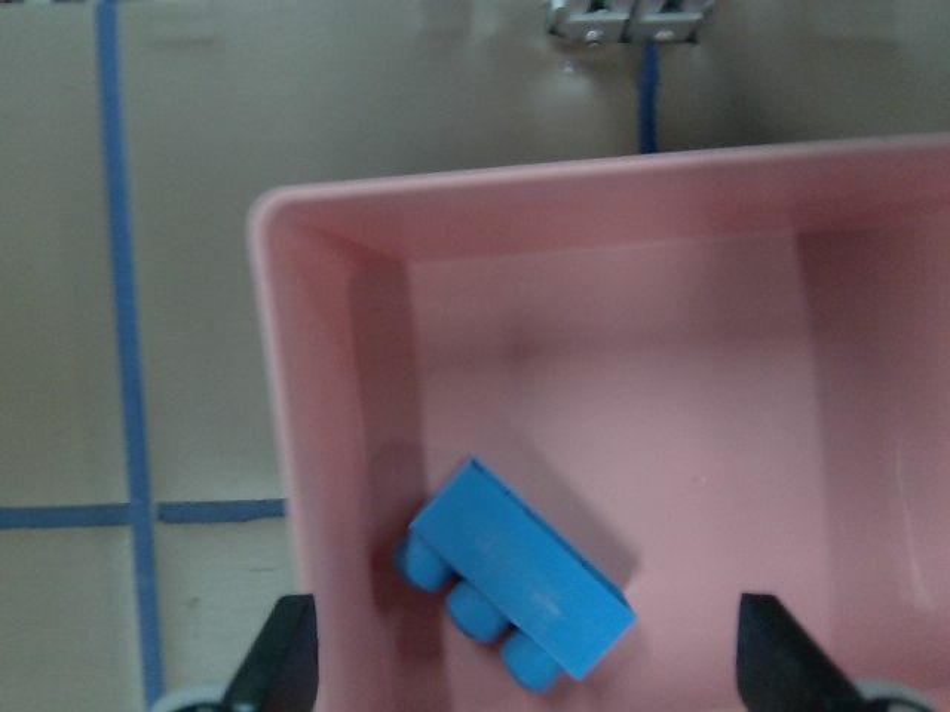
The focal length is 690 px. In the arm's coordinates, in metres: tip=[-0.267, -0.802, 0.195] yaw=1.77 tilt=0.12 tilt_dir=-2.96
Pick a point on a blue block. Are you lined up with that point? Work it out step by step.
Blue block: at (529, 582)
Spot straight below the gripper: (505, 488)
Gap right in the picture ≈ 0.011 m
Gap up in the picture ≈ -0.042 m
Picture right, in the arm's axes = (cos(yaw), sin(yaw)) = (cos(1.77), sin(1.77)) = (-0.198, 0.980)
Picture up, in the arm's axes = (-sin(yaw), cos(yaw)) = (-0.980, -0.198)
Move = gap right × picture right + gap up × picture up = 0.011 × (-0.198, 0.980) + (-0.042) × (-0.980, -0.198) = (0.039, 0.019) m
New position = tip + move = (-0.267, -0.802) + (0.039, 0.019) = (-0.228, -0.783) m
Length of the move = √(0.039² + 0.019²) = 0.043 m
Lined up (within 0.02 m)? 0.043 ≥ 0.02, so no
